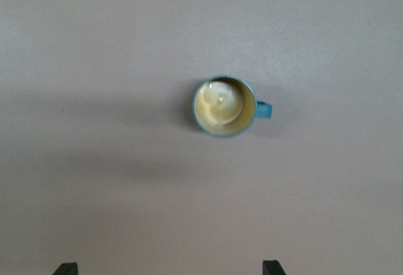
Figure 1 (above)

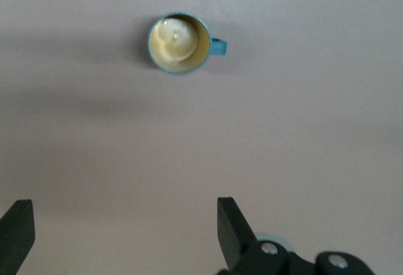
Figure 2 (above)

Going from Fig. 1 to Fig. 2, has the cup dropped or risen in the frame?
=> risen
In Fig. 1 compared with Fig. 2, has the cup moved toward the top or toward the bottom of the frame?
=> toward the bottom
